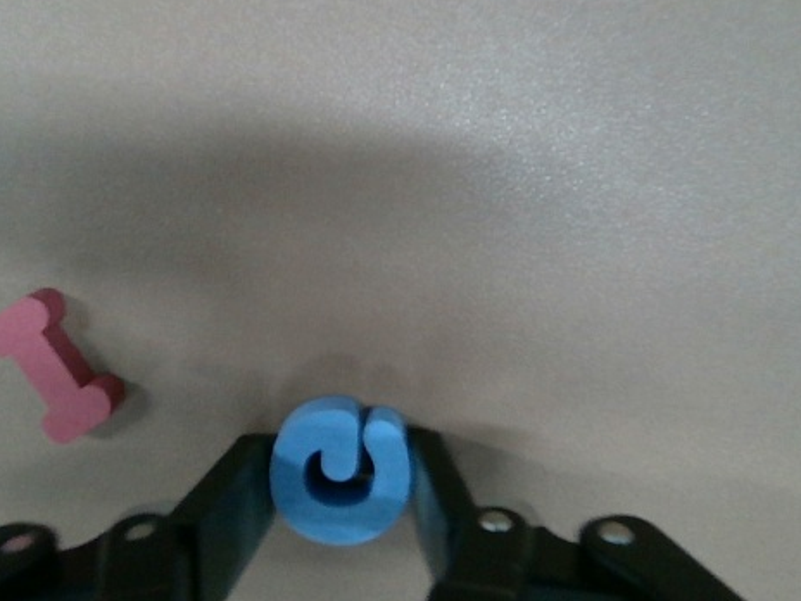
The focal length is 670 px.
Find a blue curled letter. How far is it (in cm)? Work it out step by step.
Location: (339, 493)
Opposite edges: (340, 396), (340, 544)
Size in pixels = 544 - 396 = 148 px
Physical size ~ 2.9 cm
Depth = focal length * physical size / size in pixels = 670 * 2.9 / 148 = 13.1 cm
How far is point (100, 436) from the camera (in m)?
0.149
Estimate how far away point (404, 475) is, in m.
0.134
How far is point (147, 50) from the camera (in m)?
0.140
